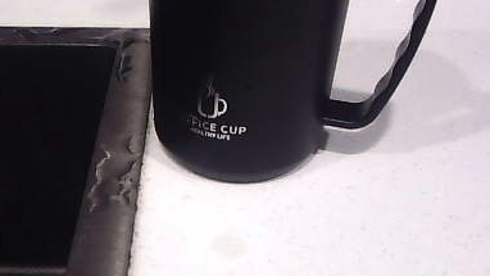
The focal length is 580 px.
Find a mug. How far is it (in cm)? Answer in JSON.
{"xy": [249, 10], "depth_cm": 21.1}
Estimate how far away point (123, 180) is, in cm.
27.0
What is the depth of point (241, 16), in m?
0.213
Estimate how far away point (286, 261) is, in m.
0.237
